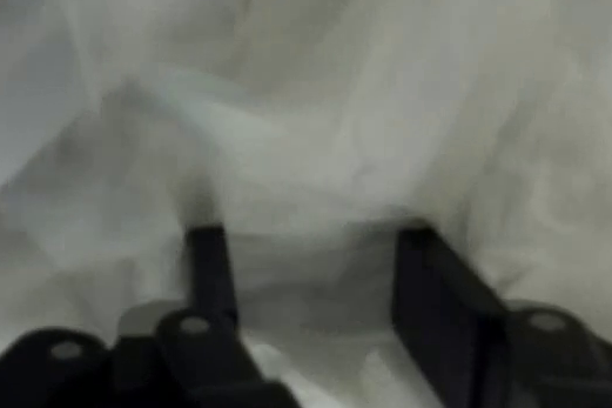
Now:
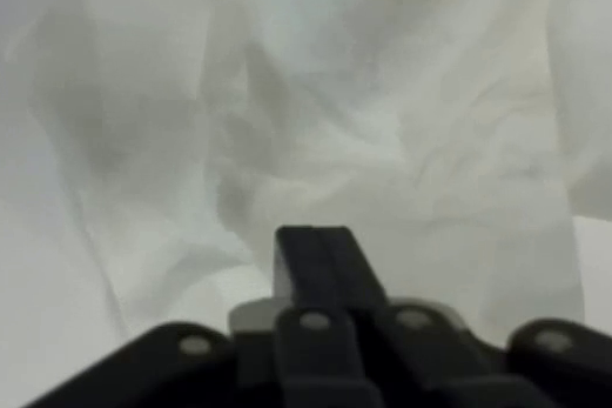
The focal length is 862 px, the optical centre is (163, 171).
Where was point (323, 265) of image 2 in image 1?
on the gripper
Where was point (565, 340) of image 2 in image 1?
on the gripper
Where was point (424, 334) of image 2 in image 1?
on the gripper
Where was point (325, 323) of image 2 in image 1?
on the gripper
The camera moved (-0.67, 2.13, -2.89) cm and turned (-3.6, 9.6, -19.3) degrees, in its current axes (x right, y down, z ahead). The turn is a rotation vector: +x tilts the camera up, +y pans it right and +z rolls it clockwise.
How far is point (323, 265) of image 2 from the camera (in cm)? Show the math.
In image 1: it moves with the camera, so can't triangulate
Depth: about 15.0 cm
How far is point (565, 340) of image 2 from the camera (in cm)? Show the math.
In image 1: it moves with the camera, so can't triangulate
Depth: about 11.9 cm
